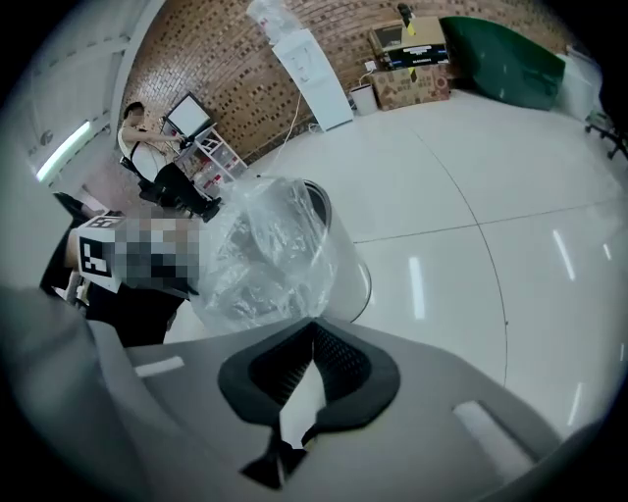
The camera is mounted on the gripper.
Q: How much farther off is the spot at <217, 169> than the spot at <423, 227>? Reply in plain English.
A: Relative to the spot at <423, 227>, the spot at <217, 169> is further back by 1245 mm.
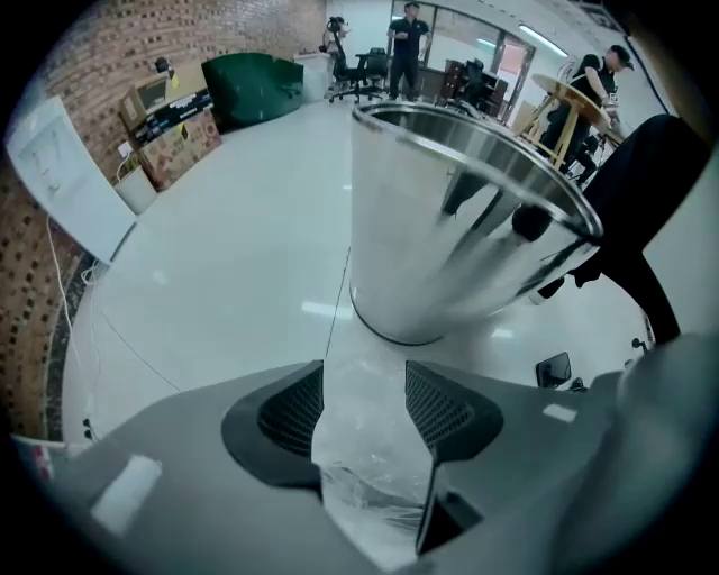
Q: How much farther off is the spot at <322, 197> than the spot at <299, 238>? Reply in plain English.
A: Relative to the spot at <299, 238>, the spot at <322, 197> is further back by 87 mm.
